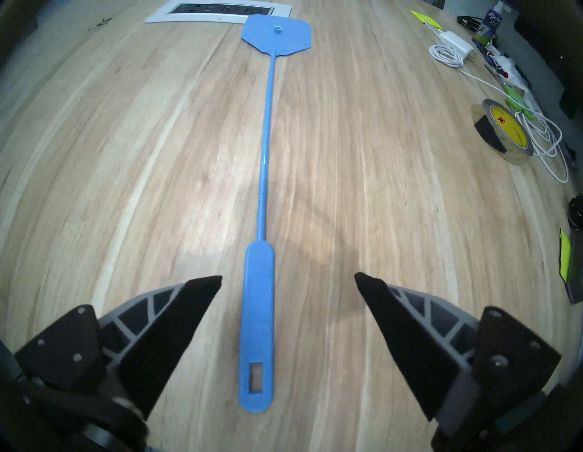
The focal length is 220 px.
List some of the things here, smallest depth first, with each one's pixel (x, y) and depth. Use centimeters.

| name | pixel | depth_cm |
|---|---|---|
| blue fly swatter | [275, 36] | 29.4 |
| white cable | [447, 55] | 35.1 |
| white power adapter | [449, 38] | 36.2 |

